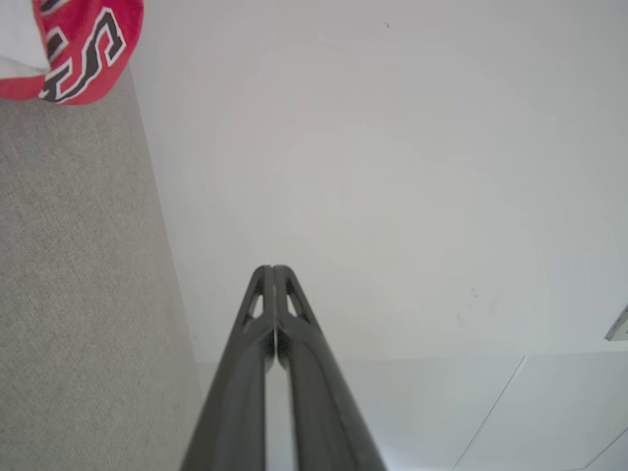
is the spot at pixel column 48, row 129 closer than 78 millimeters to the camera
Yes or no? no
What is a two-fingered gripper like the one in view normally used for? It is normally used for grasping and picking up objects.
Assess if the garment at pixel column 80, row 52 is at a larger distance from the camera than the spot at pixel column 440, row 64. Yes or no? no
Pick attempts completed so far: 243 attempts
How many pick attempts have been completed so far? So far, 243 attempts have been completed.
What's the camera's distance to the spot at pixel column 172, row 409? about 405 millimeters
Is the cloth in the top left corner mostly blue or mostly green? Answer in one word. Red
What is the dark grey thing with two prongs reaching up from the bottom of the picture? It looks like the gripper of the robot or hand-held device carrying the camera.
